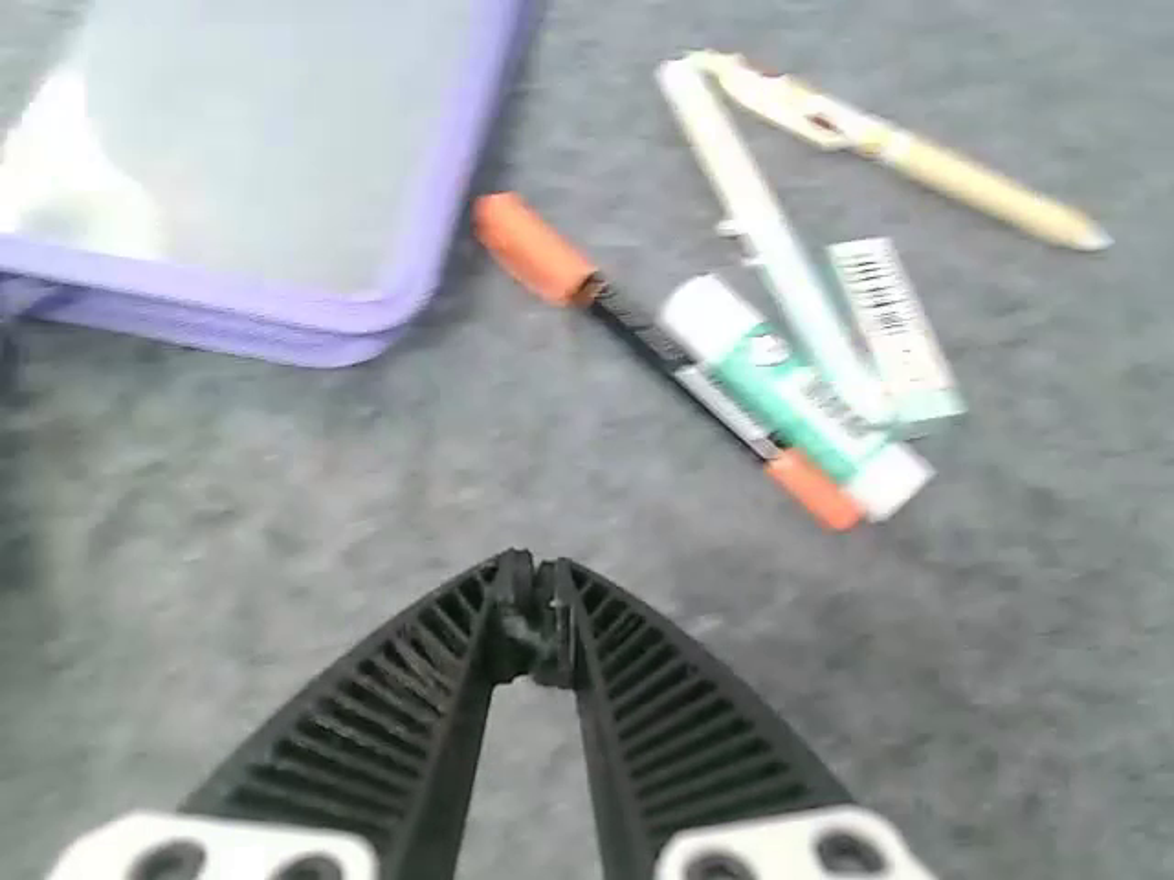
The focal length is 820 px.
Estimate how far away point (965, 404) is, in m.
0.242
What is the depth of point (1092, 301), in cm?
26.1
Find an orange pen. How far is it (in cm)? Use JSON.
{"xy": [536, 250], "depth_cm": 24.2}
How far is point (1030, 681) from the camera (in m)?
0.209
